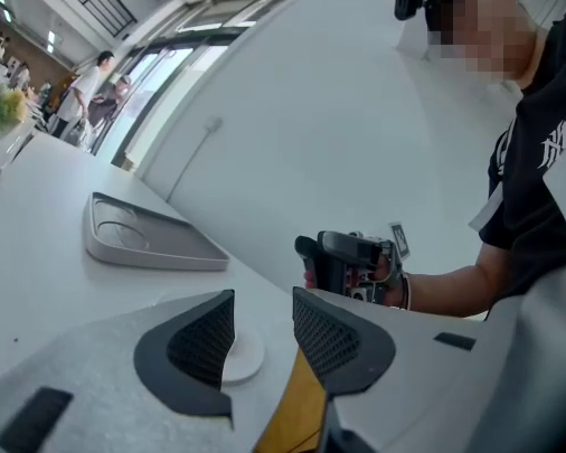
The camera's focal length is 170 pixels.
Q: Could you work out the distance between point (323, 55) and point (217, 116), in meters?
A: 0.810
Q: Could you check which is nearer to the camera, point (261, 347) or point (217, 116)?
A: point (261, 347)
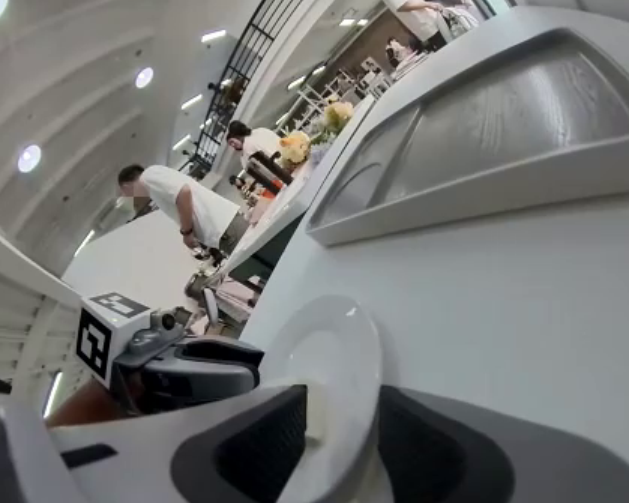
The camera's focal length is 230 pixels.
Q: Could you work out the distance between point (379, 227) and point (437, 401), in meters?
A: 0.138
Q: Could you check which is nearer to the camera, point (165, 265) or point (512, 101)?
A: point (512, 101)
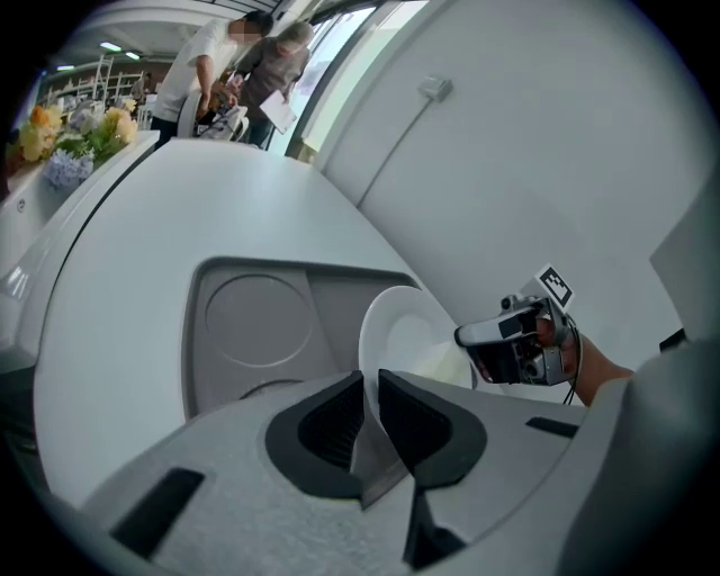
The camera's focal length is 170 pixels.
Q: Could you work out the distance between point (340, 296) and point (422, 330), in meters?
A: 0.105
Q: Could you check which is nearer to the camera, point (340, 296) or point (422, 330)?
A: point (422, 330)
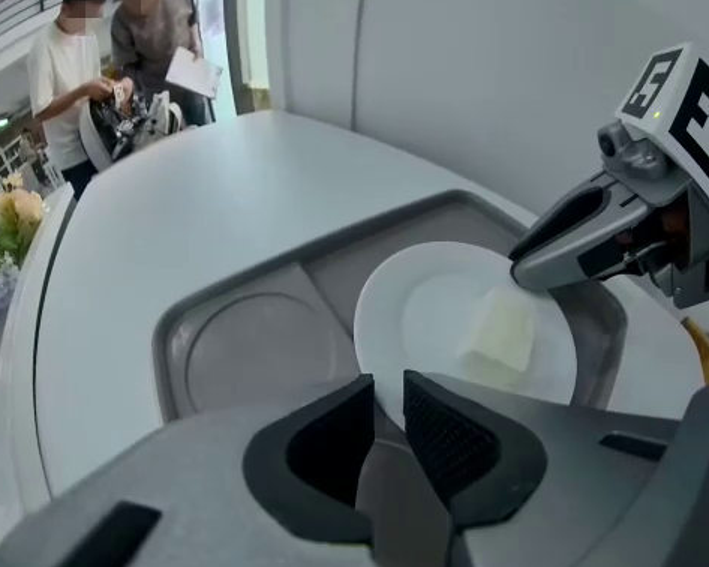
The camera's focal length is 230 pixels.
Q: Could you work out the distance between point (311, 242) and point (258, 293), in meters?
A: 0.054
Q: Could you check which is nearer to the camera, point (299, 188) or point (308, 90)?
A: point (299, 188)
